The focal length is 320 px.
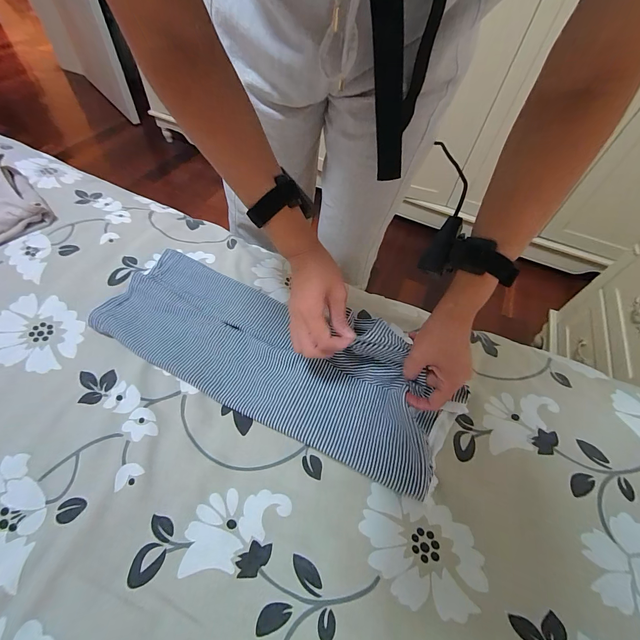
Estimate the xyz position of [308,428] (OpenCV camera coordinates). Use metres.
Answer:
(-0.015, 0.143, 0.420)

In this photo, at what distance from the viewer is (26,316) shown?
484 millimetres

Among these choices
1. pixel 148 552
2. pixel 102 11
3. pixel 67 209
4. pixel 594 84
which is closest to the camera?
pixel 594 84

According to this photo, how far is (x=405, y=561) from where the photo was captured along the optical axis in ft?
1.149

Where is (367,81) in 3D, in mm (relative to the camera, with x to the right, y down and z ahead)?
(63, -314, 419)

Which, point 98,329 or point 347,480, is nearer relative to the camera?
point 347,480

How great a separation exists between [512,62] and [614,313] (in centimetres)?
77.8

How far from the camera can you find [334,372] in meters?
0.441

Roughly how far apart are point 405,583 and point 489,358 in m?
0.324

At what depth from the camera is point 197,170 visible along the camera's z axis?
1.729m

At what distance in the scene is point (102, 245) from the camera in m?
0.572

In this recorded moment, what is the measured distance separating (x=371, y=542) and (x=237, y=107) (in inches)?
19.07

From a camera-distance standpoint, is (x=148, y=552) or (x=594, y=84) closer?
(x=594, y=84)

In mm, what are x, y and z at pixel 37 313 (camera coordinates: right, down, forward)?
(-435, -10, 489)

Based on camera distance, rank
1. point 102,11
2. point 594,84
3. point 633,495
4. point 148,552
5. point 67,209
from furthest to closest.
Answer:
point 102,11
point 67,209
point 633,495
point 148,552
point 594,84

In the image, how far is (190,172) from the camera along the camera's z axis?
1.705 metres

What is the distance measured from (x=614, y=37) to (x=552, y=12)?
930 mm

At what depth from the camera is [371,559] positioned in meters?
0.351

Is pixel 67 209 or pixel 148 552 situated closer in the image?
pixel 148 552

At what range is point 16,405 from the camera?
411 mm

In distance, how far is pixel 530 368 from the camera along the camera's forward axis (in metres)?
0.491

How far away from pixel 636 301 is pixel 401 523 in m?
0.761

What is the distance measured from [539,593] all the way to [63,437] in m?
0.575
